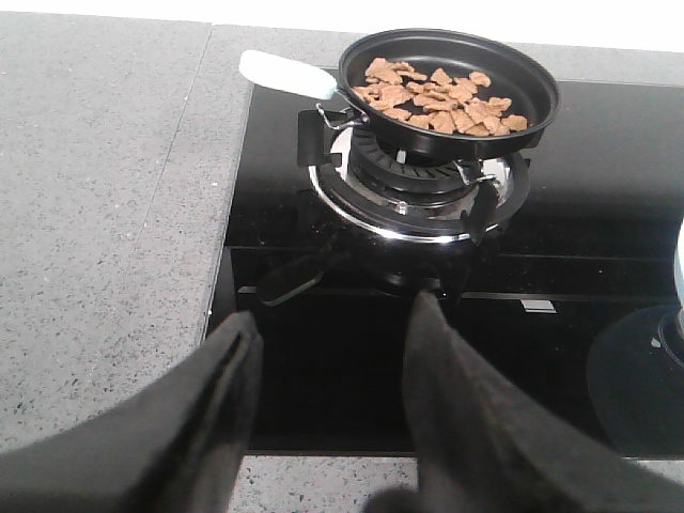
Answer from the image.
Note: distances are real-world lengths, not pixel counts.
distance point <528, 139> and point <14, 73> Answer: 19in
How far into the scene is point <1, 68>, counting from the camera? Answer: 21in
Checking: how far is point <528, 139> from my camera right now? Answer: 14in
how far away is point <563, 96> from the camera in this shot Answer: 22in
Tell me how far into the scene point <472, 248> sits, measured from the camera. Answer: 15in
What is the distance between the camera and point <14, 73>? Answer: 21in
